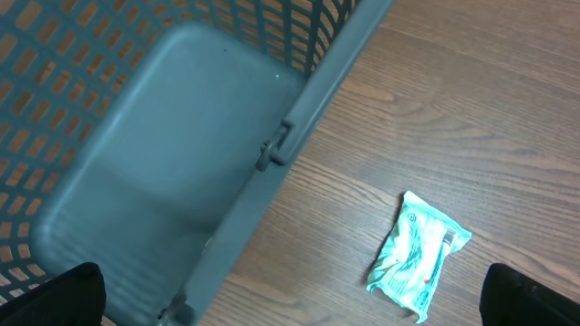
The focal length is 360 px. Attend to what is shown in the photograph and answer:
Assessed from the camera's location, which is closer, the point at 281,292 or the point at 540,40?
the point at 281,292

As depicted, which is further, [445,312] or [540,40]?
[540,40]

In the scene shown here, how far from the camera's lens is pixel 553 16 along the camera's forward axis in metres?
0.473

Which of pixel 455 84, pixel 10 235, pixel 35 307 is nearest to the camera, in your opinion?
pixel 35 307

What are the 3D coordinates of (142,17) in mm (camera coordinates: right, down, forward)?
(-176, -174, 421)

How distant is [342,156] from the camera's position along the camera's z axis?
45.9cm

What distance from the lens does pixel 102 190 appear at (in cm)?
45.2

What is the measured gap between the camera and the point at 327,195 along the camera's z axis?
452 millimetres

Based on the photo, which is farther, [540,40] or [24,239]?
[540,40]

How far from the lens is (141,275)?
432mm

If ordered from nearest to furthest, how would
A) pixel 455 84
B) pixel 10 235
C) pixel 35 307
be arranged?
pixel 35 307 → pixel 10 235 → pixel 455 84

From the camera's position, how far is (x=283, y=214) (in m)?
0.451

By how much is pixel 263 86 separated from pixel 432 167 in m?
0.236

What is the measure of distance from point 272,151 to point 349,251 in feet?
0.967

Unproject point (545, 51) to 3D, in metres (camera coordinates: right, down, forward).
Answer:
(0.333, -0.146, 0.466)

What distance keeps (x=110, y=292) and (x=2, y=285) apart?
107mm

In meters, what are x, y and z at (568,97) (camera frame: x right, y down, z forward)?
(0.353, -0.083, 0.453)

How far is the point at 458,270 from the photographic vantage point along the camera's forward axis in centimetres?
42.5

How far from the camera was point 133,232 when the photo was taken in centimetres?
44.2

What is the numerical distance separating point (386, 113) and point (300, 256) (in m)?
0.213

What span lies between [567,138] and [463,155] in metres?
0.129

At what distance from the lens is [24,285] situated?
369 mm

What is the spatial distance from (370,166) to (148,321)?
1.062 ft
